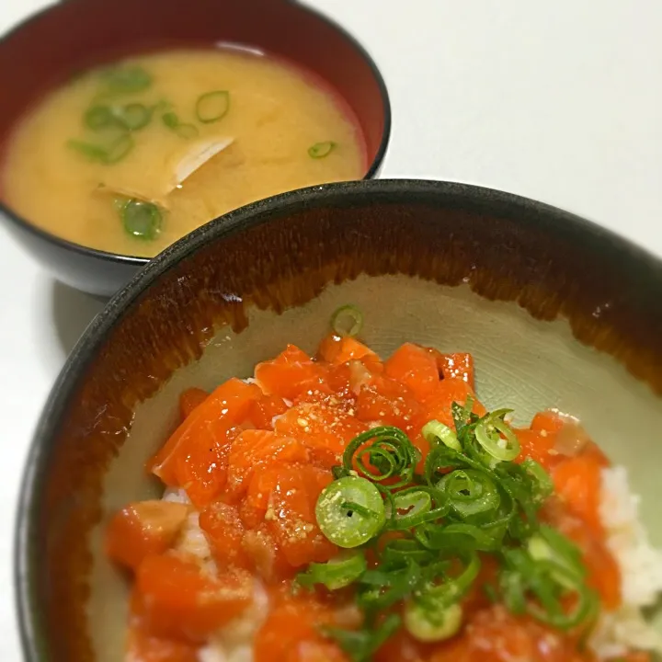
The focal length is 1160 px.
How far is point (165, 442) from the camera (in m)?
0.267
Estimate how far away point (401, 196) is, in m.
0.267
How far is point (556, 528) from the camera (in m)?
0.246
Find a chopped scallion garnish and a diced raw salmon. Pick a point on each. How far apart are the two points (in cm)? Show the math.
Chopped scallion garnish: at (446, 530), depth ~ 23.8 cm
Diced raw salmon: at (188, 598), depth ~ 23.8 cm
Difference across the image ~ 5.5 cm
Depth difference = 23.8 - 23.8 = 0.0 cm
Distance = sqrt(difference across the image**2 + depth difference**2) = sqrt(5.5**2 + 0.0**2) = 5.5 cm
